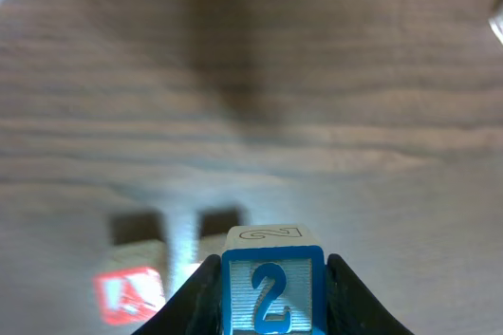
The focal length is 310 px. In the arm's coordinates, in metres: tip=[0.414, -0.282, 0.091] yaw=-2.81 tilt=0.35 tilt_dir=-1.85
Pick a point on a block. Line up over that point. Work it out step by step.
Block: pixel (272, 258)
Where the gripper would land: (264, 273)
Error right in the picture: about 0.001 m
Error up in the picture: about 0.009 m
Picture right, in the arm's axes = (cos(yaw), sin(yaw)) = (cos(-2.81), sin(-2.81)) = (-0.946, -0.326)
Picture up, in the arm's axes = (-sin(yaw), cos(yaw)) = (0.326, -0.946)
Move = error right * picture right + error up * picture up = 0.001 * (-0.946, -0.326) + 0.009 * (0.326, -0.946) = (0.002, -0.009) m
New position = tip + move = (0.414, -0.282) + (0.002, -0.009) = (0.416, -0.291) m
Distance to move = sqrt(0.002^2 + (-0.009)^2) = 0.009 m
Lined up before the move (within 0.02 m)? 0.009 < 0.02, so yes
